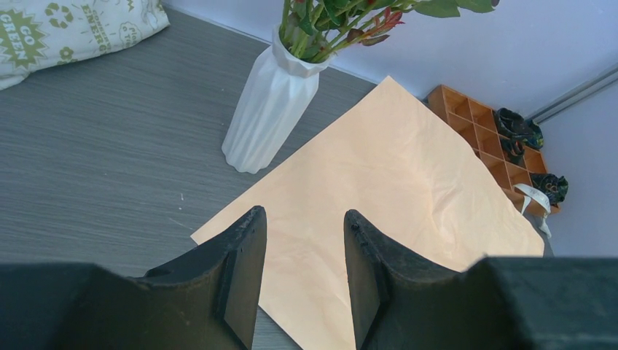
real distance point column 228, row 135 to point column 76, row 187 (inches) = 8.0
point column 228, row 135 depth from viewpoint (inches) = 18.3
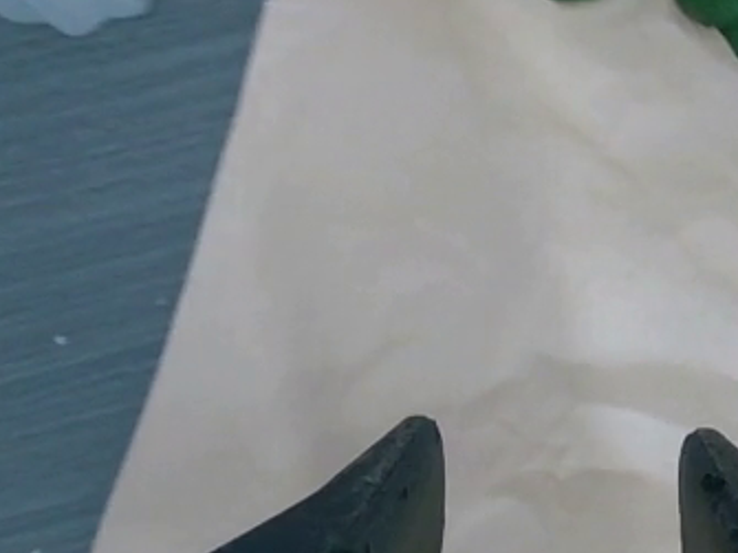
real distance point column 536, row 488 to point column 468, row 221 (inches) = 3.7
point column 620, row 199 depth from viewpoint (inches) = 13.0
